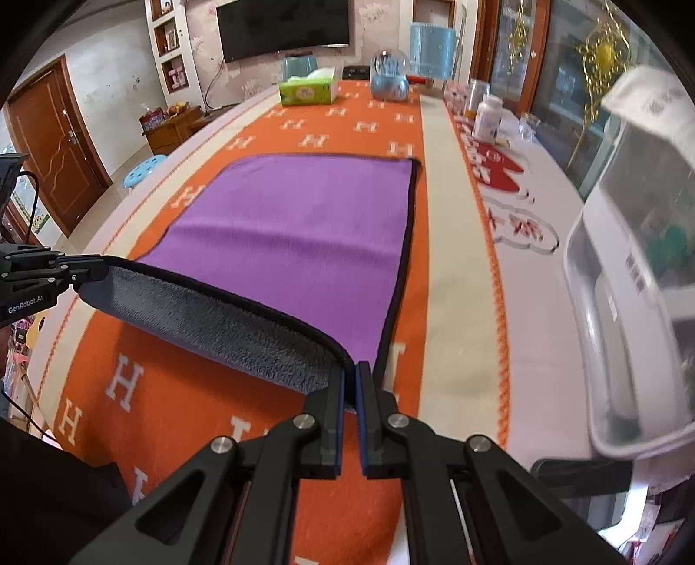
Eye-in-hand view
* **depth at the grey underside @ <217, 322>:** 5.6 inches.
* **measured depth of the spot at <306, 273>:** 9.1 inches.
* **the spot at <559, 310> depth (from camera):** 8.4 inches.
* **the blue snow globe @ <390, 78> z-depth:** 19.4 inches.
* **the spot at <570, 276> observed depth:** 8.8 inches.
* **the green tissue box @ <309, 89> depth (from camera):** 19.4 inches.
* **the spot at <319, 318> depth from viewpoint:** 8.2 inches.
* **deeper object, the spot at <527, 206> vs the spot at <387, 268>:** The spot at <527, 206>.
